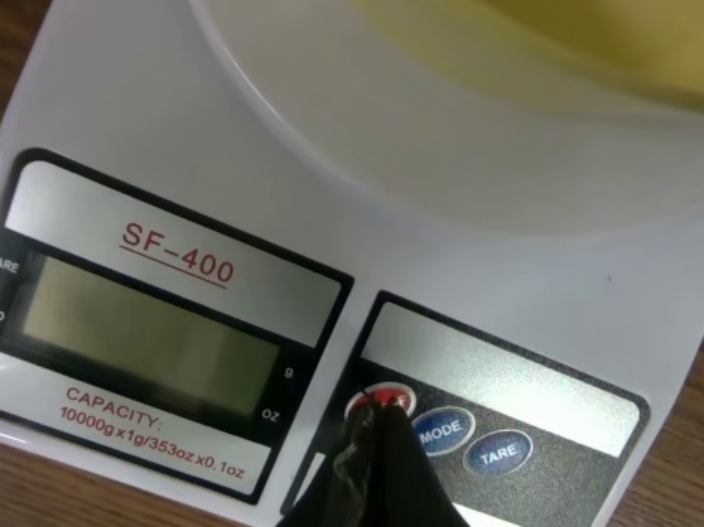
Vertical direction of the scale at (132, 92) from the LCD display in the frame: up
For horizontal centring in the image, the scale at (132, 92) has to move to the right.
